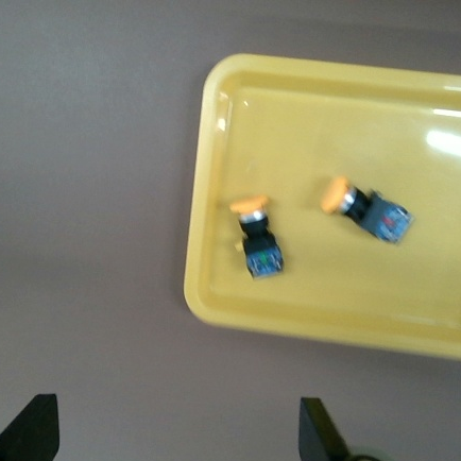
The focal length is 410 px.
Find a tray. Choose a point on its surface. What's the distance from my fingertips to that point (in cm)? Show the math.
Where the fingertips would meet: at (182, 406), depth: about 16.4 cm
Tray: at (441, 308), depth: about 43.7 cm
Forward = object depth - fingertip depth = 43.7 - 16.4 = 27.3 cm
Right of the fingertips: about 25.9 cm
Down from the fingertips: about -0.4 cm
Distance = sqrt(forward^2 + right^2 + down^2) = sqrt(27.3^2 + 25.9^2 + (-0.4)^2) = 37.6 cm
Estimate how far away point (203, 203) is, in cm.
40.7
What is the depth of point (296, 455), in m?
0.489
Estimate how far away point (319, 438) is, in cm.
11.9
